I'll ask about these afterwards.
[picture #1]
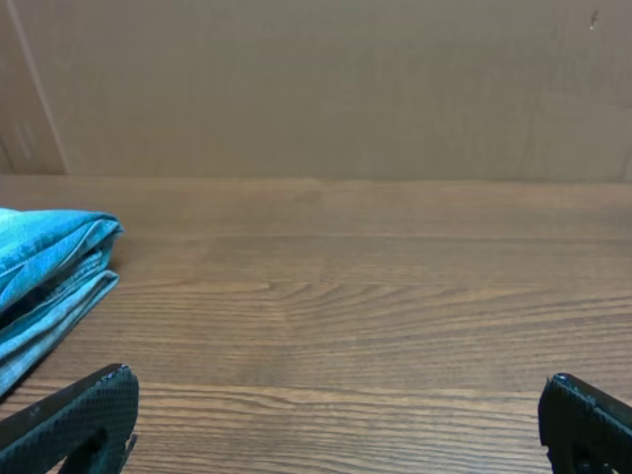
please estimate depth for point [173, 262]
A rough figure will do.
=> 45 cm or so.
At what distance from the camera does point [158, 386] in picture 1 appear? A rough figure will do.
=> It's 31 cm away.
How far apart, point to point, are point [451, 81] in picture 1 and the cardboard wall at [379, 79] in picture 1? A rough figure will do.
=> Estimated: 9 cm.
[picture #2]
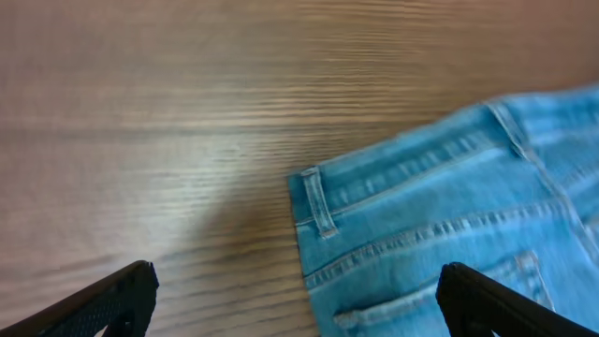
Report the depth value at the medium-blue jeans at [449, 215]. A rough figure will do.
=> Close to 20 cm.
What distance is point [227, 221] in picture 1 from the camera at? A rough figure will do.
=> 52 cm from the camera.
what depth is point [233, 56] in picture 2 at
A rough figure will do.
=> Point [233, 56] in picture 2 sits about 23 cm away.
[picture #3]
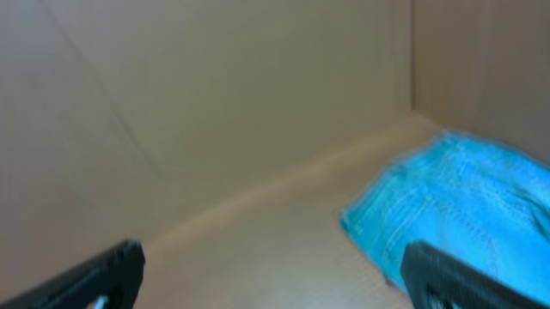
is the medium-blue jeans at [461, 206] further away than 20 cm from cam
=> Yep.
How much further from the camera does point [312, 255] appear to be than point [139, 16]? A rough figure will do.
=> Something like 10 cm.
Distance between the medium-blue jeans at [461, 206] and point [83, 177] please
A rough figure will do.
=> roughly 69 cm
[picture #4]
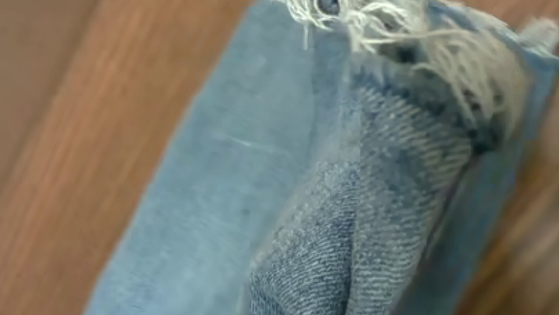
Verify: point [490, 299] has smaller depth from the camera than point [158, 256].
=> Yep.
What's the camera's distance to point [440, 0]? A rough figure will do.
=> Close to 17 cm.
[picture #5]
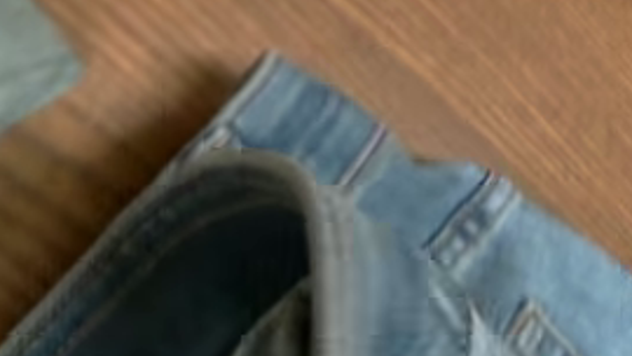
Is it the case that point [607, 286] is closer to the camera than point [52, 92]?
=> Nope.
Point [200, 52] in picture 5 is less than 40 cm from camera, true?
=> Yep.
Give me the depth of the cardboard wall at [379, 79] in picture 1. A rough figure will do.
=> Looks like 55 cm.
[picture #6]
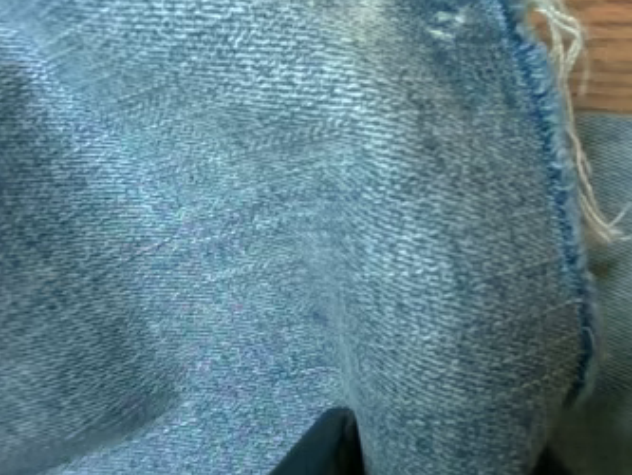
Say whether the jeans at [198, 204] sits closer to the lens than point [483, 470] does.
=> Nope.
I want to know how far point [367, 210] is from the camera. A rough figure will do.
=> About 8 cm.
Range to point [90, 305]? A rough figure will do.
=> That's 12 cm.
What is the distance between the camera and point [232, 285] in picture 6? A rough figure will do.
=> Looks like 11 cm.
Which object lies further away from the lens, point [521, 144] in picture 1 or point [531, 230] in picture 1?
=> Point [521, 144] in picture 1 is further away.
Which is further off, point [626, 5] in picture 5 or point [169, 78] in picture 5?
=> Point [626, 5] in picture 5, I'd say.
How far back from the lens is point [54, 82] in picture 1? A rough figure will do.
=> Approximately 59 cm.
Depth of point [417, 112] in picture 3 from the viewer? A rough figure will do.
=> Close to 75 cm.
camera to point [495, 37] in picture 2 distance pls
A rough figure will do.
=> About 28 cm from the camera.
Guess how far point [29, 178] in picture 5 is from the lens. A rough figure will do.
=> 20 cm from the camera.
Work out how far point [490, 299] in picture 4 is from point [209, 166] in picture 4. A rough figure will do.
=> About 14 cm.
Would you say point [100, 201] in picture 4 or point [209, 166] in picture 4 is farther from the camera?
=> It's point [100, 201] in picture 4.
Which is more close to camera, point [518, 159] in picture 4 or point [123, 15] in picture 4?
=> That's point [518, 159] in picture 4.
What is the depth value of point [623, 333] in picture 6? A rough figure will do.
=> Around 10 cm.
